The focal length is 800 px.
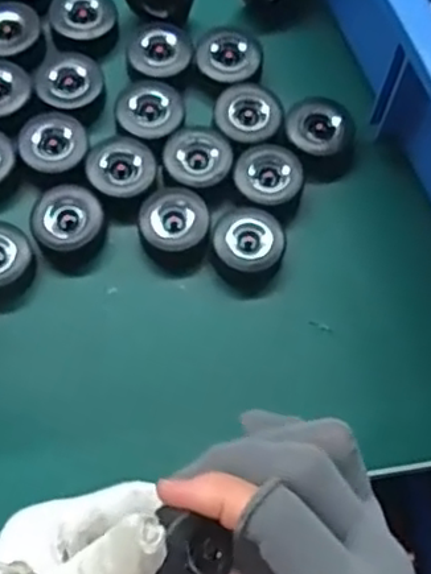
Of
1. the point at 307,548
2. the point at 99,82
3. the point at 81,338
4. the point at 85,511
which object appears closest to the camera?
the point at 307,548

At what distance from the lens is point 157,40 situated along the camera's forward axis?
45.0 cm

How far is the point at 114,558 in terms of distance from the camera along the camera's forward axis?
10.86 inches

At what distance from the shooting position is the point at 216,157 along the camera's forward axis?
1.392 ft

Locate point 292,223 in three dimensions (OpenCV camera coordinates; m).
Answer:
(0.041, -0.034, 0.432)

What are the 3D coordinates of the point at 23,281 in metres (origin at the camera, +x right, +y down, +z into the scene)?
(-0.099, -0.003, 0.412)

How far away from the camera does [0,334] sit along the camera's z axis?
1.327 ft

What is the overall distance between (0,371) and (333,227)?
0.620 ft

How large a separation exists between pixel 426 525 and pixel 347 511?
0.28 metres

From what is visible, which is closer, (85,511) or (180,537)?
(180,537)

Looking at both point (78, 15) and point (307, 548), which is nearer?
point (307, 548)

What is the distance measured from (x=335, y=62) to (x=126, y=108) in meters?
0.13

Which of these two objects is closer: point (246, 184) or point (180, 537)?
point (180, 537)

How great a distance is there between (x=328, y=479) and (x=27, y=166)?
23.1 centimetres

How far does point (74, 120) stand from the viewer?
43.2 cm

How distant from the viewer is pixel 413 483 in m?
0.55

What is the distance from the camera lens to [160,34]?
0.45m

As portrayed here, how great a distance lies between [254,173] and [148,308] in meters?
0.09

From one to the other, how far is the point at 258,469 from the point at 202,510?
2.6 centimetres

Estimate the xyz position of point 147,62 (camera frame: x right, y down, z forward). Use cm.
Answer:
(-3.8, -12.4, 45.0)

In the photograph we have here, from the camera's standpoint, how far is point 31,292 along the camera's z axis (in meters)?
0.41

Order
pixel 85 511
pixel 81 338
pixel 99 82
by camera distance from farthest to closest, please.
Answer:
pixel 99 82
pixel 81 338
pixel 85 511

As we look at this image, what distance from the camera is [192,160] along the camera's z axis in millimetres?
426
